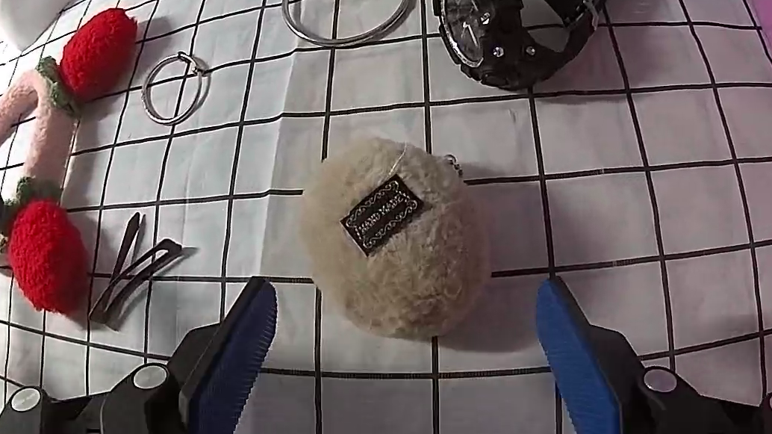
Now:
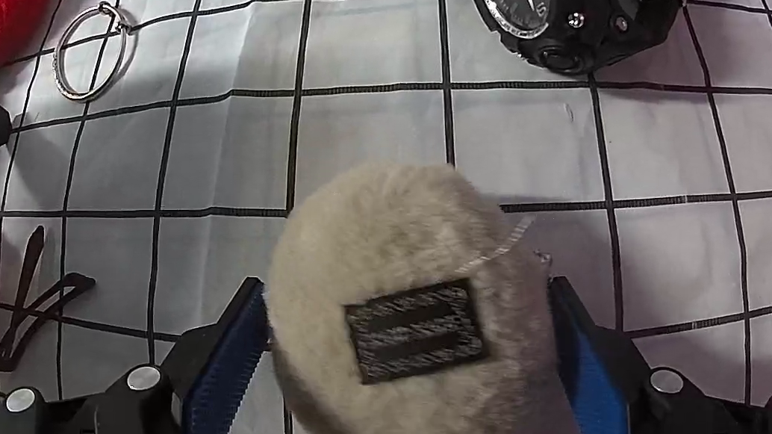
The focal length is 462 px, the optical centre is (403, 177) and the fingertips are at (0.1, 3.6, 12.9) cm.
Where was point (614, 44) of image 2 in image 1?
[528, 64]
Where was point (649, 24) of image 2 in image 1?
[571, 47]
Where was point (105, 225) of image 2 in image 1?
[189, 208]
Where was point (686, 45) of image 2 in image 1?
[609, 59]
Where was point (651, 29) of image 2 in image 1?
[569, 51]
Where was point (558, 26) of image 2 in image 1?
[487, 57]
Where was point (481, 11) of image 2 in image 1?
[449, 50]
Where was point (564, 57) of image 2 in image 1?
[498, 77]
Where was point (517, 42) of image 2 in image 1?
[469, 70]
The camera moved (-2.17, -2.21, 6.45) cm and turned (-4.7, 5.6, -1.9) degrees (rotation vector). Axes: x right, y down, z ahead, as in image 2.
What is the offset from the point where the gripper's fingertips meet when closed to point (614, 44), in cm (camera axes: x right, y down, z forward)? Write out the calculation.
Same point in image 1: (528, 64)
Lens distortion: too large to triangulate
Depth: about 11.1 cm
Right of the camera: about 5.6 cm
Down from the camera: about -3.6 cm
Offset = (right, down, depth) - fingertips = (5.6, -3.6, 11.1) - (0.1, 3.6, 12.9) = (5.5, -7.2, -1.8) cm
Between the fingers? no
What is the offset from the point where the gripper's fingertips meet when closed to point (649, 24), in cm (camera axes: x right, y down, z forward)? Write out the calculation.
Same point in image 1: (571, 47)
Lens distortion: too large to triangulate
Depth: about 12.4 cm
Right of the camera: about 7.7 cm
Down from the camera: about -4.8 cm
Offset = (right, down, depth) - fingertips = (7.7, -4.8, 12.4) - (0.1, 3.6, 12.9) = (7.6, -8.4, -0.5) cm
Between the fingers? no
